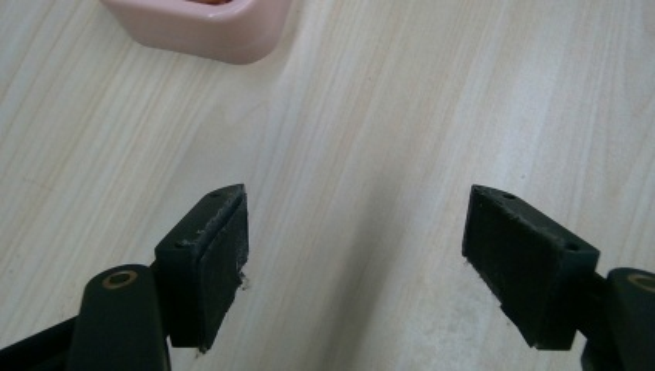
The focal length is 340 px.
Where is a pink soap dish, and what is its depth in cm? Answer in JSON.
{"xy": [227, 33], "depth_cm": 14.9}
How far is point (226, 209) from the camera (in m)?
0.083
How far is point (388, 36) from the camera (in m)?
0.170
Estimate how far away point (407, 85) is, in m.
0.164
